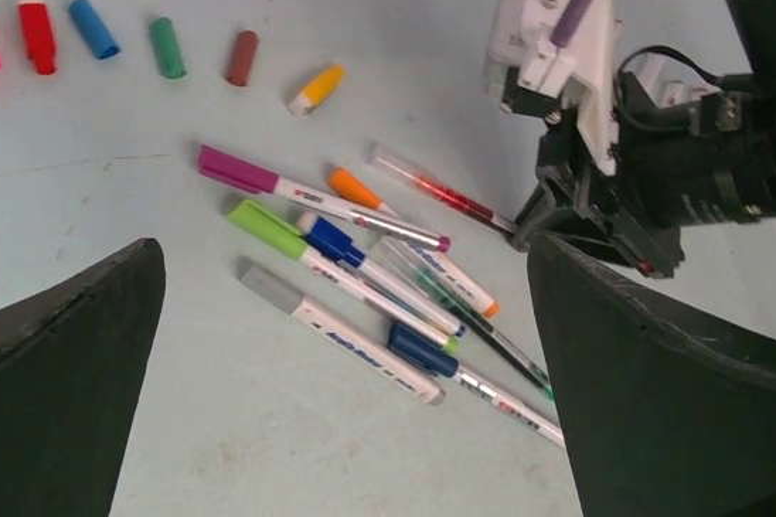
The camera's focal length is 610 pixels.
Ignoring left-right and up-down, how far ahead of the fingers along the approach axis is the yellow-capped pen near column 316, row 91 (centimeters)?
17.2 centimeters.
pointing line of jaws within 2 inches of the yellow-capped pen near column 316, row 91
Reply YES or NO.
NO.
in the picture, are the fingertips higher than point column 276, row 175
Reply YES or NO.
NO.
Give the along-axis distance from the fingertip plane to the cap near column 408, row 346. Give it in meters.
0.051 meters.
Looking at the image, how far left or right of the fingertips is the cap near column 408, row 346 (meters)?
0.029 meters right.
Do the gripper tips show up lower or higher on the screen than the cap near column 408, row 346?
Higher.
